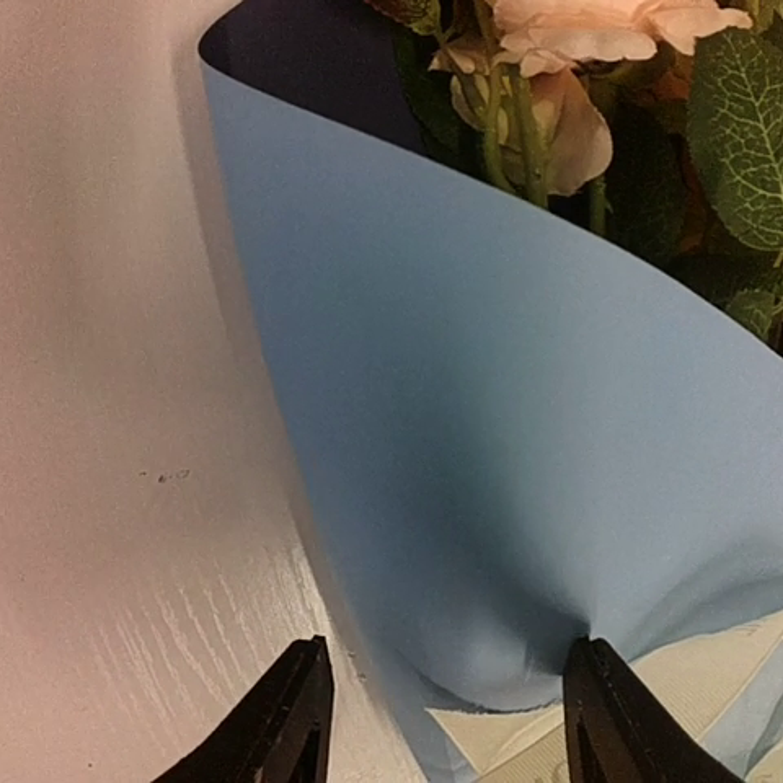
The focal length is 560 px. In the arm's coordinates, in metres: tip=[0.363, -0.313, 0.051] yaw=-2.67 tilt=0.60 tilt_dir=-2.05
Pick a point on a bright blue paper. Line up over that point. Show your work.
Bright blue paper: pixel (467, 501)
Going straight down, the gripper lands at: (457, 662)
Error right in the image: about -0.002 m
Error up in the image: about 0.035 m
Image right, in the arm's axes = (cos(yaw), sin(yaw)) = (cos(-2.67), sin(-2.67)) = (-0.891, -0.454)
Image up, in the arm's axes = (-sin(yaw), cos(yaw)) = (0.454, -0.891)
Move = error right * image right + error up * image up = -0.002 * (-0.891, -0.454) + 0.035 * (0.454, -0.891) = (0.018, -0.030) m
New position = tip + move = (0.363, -0.313) + (0.018, -0.030) = (0.381, -0.343) m
Length of the move = sqrt(0.018^2 + (-0.030)^2) = 0.035 m
Lined up already (within 0.02 m)? 0.035 >= 0.02, so no
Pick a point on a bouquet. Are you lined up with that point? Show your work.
Bouquet: pixel (736, 139)
Going straight down, the gripper lands at: (457, 662)
Error right in the image: about 0.058 m
Error up in the image: about 0.101 m
Image right, in the arm's axes = (cos(yaw), sin(yaw)) = (cos(-2.67), sin(-2.67)) = (-0.891, -0.454)
Image up, in the arm's axes = (-sin(yaw), cos(yaw)) = (0.454, -0.891)
Move = error right * image right + error up * image up = 0.058 * (-0.891, -0.454) + 0.101 * (0.454, -0.891) = (-0.006, -0.116) m
New position = tip + move = (0.363, -0.313) + (-0.006, -0.116) = (0.357, -0.429) m
Length of the move = sqrt((-0.006)^2 + (-0.116)^2) = 0.116 m
Lined up (within 0.02 m)? 0.116 >= 0.02, so no
